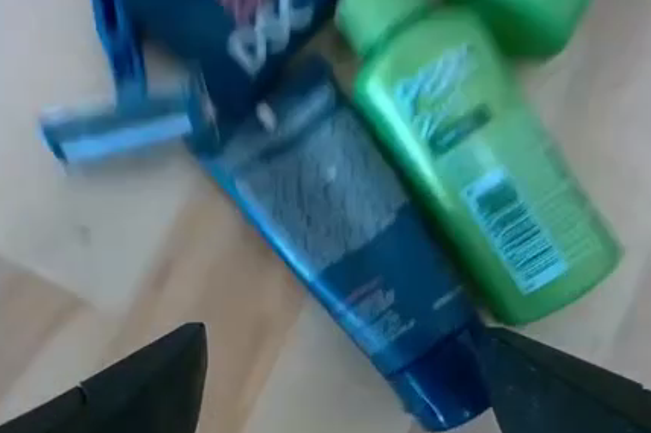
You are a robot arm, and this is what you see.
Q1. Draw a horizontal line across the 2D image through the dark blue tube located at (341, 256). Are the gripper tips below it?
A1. Yes.

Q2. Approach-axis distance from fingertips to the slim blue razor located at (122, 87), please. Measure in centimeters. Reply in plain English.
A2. The forward distance from the fingertips along the gripper's axis to the slim blue razor located at (122, 87) is 4.0 centimeters.

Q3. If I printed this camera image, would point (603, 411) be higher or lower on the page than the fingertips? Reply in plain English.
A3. Point (603, 411) is lower in the camera image.

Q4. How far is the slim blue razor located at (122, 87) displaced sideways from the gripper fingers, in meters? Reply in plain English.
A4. The lateral shift required before the jaws line up with the slim blue razor located at (122, 87) is 0.057 meters to the left.

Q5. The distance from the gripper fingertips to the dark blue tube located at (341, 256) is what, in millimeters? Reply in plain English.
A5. The distance separating the dark blue tube located at (341, 256) from the fingertips is 26 millimeters.

